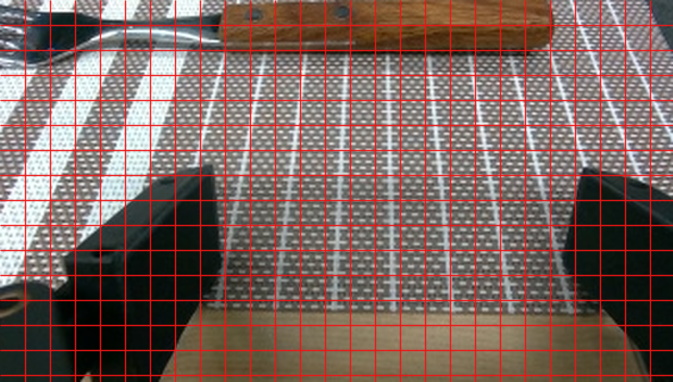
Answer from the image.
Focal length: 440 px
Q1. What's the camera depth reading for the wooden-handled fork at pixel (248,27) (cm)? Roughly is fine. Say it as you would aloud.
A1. thirteen centimetres

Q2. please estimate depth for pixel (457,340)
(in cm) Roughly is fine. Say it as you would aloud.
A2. nine centimetres

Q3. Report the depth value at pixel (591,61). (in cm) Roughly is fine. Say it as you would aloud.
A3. thirteen centimetres

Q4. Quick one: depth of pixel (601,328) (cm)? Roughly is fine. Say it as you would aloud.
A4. nine centimetres

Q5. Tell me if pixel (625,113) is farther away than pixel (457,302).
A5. yep

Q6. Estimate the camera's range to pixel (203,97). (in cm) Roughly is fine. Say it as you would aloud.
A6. thirteen centimetres

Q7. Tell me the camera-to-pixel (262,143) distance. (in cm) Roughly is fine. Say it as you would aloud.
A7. twelve centimetres

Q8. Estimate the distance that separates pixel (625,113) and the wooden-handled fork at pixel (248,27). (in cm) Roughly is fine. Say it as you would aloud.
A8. eleven centimetres

